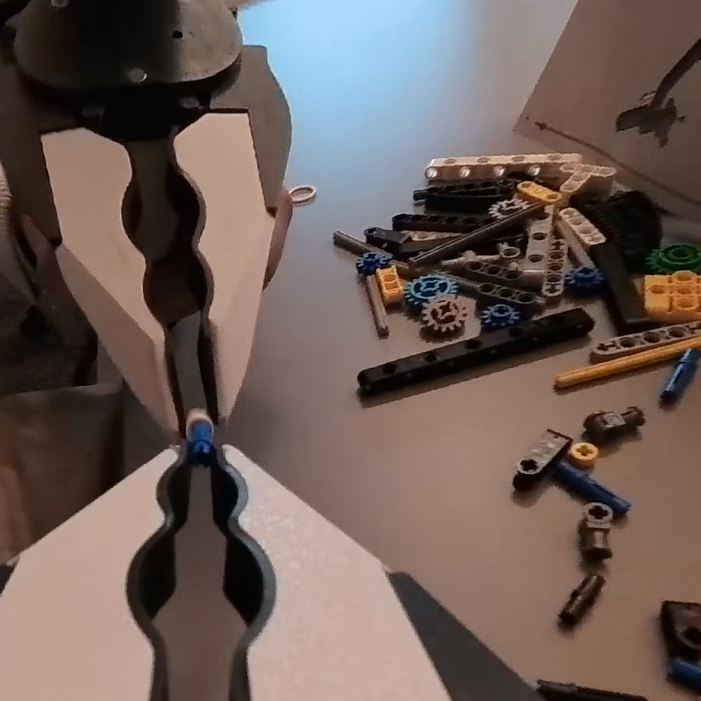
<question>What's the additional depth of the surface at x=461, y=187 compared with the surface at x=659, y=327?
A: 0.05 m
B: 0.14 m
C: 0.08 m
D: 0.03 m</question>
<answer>C</answer>
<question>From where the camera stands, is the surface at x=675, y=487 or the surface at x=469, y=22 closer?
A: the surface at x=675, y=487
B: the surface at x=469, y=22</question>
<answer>A</answer>
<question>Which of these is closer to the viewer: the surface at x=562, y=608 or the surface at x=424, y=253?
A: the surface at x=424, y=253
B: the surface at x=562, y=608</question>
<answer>B</answer>
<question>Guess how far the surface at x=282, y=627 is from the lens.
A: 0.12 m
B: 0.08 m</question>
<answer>B</answer>
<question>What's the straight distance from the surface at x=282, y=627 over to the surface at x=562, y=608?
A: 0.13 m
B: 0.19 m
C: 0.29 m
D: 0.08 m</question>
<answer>A</answer>
